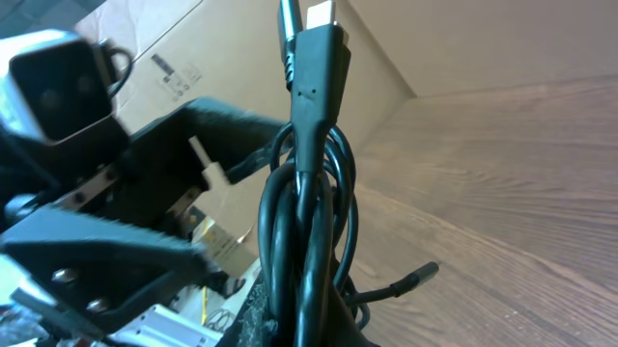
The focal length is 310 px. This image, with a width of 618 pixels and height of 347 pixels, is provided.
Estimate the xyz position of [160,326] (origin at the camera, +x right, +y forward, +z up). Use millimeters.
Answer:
(-203, 433, -215)

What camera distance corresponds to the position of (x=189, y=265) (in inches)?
4.47

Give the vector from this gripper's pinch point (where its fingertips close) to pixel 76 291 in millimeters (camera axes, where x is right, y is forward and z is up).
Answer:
(-95, 34, -15)

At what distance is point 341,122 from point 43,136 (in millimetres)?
955

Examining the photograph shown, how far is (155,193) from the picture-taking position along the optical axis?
0.189 metres

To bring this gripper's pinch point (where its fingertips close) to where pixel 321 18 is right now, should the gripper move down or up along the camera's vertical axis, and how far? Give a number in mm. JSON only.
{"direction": "up", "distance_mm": 80}

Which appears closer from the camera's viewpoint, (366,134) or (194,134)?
(194,134)

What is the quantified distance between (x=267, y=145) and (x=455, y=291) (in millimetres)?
428

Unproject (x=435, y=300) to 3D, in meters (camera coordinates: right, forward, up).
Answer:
(0.203, 0.494, -0.203)

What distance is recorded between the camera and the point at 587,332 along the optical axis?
341 millimetres

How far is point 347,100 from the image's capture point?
1.048 m

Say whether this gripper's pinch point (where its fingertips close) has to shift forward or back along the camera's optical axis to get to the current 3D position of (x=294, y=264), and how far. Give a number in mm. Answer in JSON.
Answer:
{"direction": "back", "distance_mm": 19}

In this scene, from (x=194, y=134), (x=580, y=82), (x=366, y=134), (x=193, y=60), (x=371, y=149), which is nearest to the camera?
(x=194, y=134)

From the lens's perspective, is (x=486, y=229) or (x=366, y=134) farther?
(x=366, y=134)

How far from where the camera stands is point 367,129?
3.573ft

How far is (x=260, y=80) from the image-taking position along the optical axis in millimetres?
951

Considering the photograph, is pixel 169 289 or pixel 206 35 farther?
pixel 206 35

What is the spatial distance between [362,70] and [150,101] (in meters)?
0.661

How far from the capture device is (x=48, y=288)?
0.123 meters

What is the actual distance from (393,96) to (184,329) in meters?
0.945

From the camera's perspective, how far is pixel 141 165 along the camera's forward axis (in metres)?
0.178

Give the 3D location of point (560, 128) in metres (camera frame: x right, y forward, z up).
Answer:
(0.451, 0.552, 0.077)

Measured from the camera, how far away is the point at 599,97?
0.539 m

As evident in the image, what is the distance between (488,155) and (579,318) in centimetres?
34.8

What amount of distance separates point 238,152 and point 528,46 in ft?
2.248

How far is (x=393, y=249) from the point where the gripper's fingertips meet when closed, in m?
0.587

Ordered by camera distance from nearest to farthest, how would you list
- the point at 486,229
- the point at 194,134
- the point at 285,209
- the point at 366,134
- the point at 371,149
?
1. the point at 285,209
2. the point at 194,134
3. the point at 486,229
4. the point at 371,149
5. the point at 366,134
